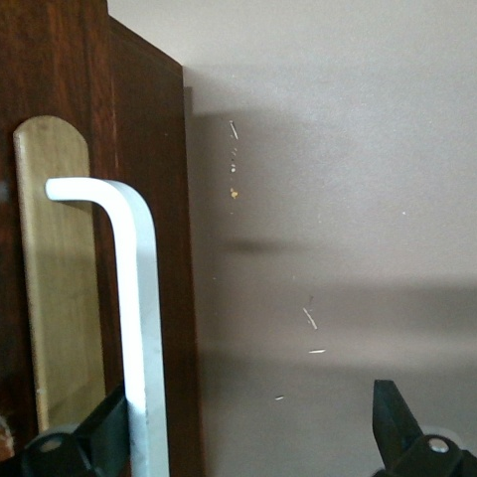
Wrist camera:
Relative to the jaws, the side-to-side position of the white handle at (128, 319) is 4.0 cm left.
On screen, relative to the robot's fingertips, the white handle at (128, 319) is higher.
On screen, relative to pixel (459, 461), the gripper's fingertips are higher.
